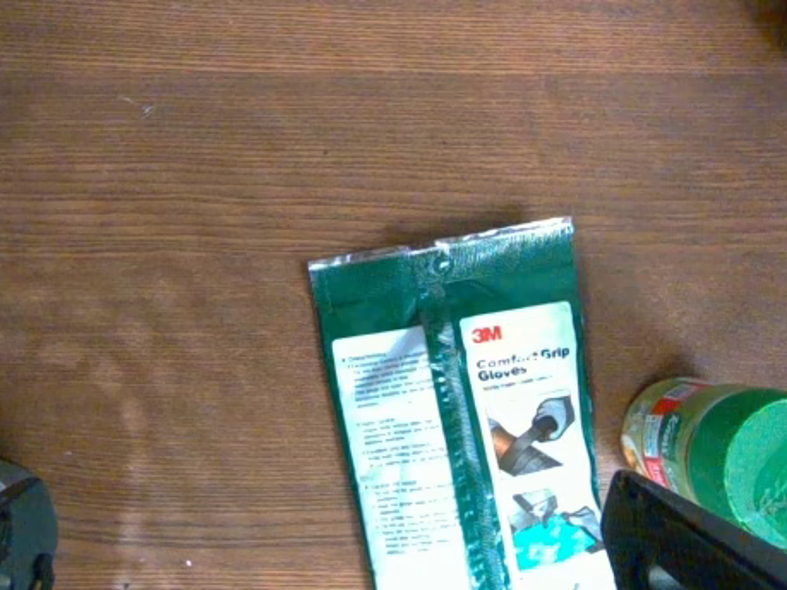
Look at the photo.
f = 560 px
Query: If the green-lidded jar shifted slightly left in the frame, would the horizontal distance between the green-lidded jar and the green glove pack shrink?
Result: yes
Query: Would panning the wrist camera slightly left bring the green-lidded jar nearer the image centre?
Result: no
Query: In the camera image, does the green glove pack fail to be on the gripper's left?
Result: yes
